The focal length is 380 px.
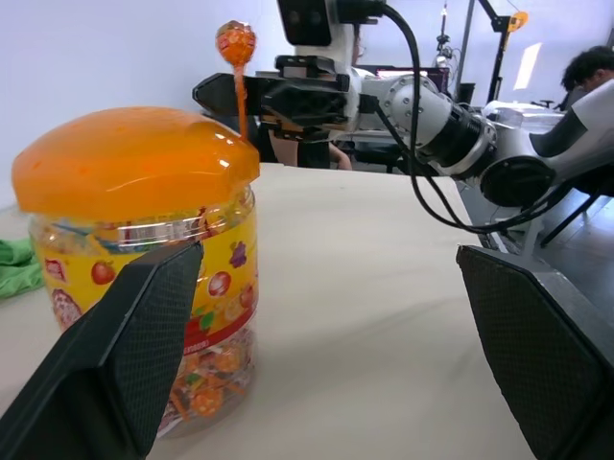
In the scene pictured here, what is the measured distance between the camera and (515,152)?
348mm

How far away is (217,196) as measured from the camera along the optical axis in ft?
0.62

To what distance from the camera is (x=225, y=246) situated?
0.671 feet

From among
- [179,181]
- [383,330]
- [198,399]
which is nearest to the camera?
[179,181]

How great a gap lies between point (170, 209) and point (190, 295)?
9.8 cm

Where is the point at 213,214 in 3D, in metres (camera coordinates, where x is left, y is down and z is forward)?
(0.048, -0.009, 0.194)

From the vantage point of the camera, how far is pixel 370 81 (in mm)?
336

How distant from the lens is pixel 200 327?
0.699 ft

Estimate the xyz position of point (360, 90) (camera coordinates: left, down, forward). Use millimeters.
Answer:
(-46, -121, 325)

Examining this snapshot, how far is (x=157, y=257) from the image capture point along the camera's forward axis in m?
0.08

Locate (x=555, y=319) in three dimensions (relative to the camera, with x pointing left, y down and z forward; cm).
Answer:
(-4.3, 1.5, 6.4)

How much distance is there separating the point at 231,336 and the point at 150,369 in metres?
0.17

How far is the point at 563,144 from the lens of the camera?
0.35 metres

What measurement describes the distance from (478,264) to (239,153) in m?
0.14

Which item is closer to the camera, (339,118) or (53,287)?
(53,287)

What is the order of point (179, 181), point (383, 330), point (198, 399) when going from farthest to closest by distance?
point (383, 330) → point (198, 399) → point (179, 181)

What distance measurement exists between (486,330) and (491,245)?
1.677ft

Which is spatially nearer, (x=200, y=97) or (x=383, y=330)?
(x=200, y=97)

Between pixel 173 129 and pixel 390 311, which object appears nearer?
pixel 173 129

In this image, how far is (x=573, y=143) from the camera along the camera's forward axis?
0.35 m

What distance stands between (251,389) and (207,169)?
0.19 meters

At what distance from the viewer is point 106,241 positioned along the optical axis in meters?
0.19
